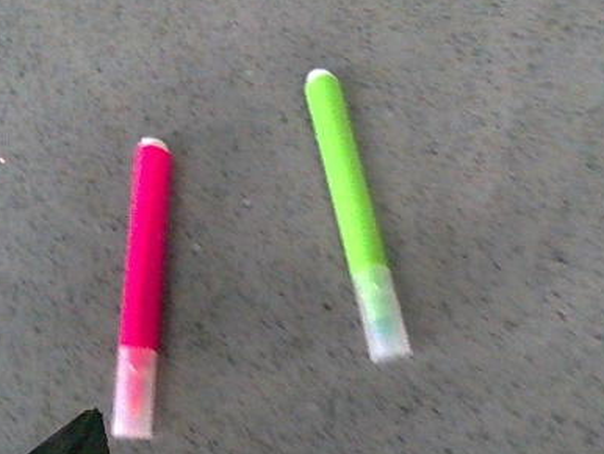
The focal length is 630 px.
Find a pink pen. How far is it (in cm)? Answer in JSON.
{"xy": [152, 158], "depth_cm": 28.1}
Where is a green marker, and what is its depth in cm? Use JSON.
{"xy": [385, 334], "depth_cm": 23.9}
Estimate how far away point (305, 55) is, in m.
0.30
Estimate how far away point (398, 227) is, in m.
0.26
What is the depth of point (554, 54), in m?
0.27
